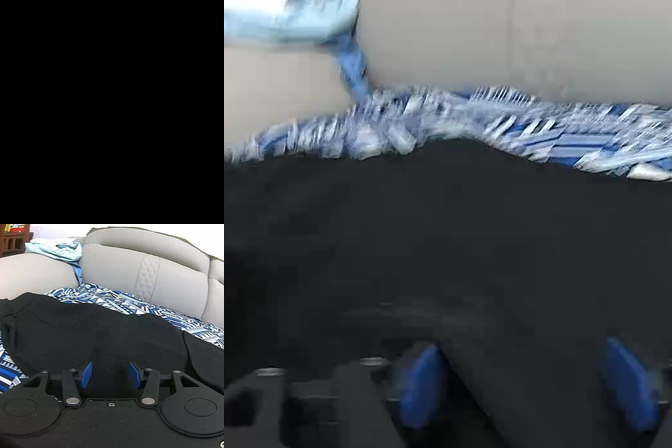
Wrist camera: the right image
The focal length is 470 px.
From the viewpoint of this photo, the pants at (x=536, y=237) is 21.4cm away.
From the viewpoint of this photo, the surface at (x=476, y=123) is 48.7cm away.
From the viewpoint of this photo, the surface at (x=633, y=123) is 40.1cm away.
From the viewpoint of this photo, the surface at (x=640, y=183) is 26.4cm away.
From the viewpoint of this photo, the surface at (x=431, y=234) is 23.5cm away.
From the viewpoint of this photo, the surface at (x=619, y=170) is 30.6cm away.
